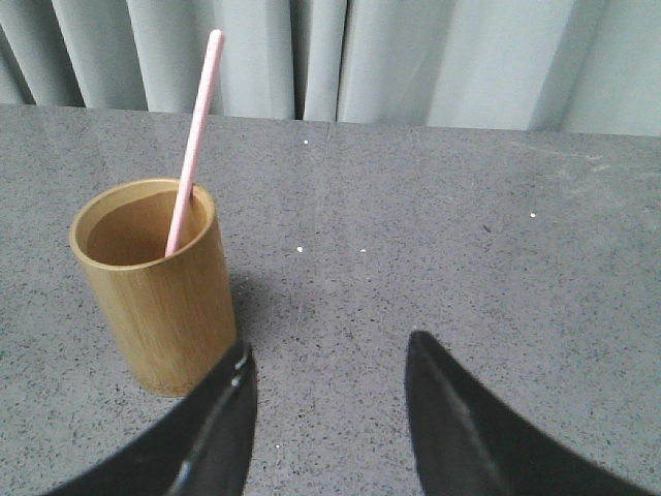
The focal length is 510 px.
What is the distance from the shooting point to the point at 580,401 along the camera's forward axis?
0.355 meters

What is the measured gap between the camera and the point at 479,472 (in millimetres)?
65

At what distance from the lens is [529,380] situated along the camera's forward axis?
0.366 meters

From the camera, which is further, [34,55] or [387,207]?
[34,55]

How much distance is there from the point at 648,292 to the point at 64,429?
1.499ft

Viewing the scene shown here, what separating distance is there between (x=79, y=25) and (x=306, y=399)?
1.689 feet

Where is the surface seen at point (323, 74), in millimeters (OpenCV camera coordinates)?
(-4, -189, 599)

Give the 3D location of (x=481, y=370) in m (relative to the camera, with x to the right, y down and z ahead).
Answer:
(0.112, 0.098, 0.372)

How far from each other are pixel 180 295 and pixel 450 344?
0.211m

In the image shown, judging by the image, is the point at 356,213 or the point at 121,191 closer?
the point at 121,191

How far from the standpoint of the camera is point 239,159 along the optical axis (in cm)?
57.0

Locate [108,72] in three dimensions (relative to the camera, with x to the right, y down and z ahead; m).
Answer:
(-0.275, -0.206, 0.647)

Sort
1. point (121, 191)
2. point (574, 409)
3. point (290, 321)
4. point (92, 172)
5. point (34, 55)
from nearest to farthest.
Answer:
point (121, 191) < point (574, 409) < point (290, 321) < point (92, 172) < point (34, 55)

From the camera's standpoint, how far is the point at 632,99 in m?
0.616

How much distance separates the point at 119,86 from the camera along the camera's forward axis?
664 mm

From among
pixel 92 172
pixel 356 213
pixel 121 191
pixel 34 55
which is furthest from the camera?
pixel 34 55

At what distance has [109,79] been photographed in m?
0.653

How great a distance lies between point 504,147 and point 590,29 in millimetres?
157

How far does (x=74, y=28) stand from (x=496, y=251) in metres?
0.534

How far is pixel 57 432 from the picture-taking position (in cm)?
33.3

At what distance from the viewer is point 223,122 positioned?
63.1 centimetres

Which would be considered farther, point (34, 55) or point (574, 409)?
point (34, 55)

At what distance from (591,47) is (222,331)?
54.0cm
